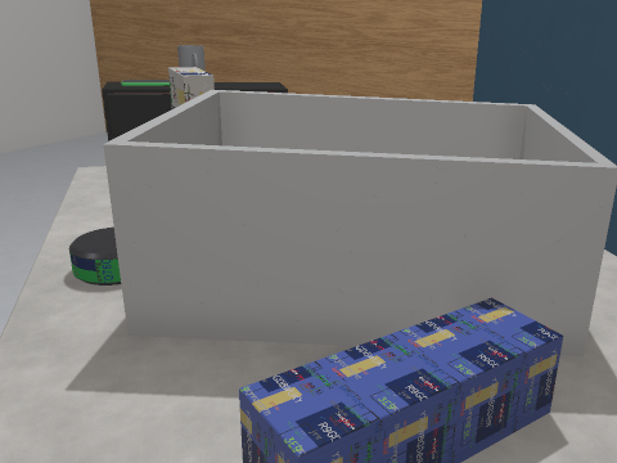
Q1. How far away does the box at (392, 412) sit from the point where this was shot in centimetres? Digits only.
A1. 33.7

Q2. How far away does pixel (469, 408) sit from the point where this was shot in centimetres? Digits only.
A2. 37.5

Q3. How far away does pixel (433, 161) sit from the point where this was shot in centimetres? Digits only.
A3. 46.0

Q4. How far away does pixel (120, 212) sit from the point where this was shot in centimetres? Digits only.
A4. 51.1

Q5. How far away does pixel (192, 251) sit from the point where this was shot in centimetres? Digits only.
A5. 51.5

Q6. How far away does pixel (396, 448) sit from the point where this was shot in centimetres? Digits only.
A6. 34.8

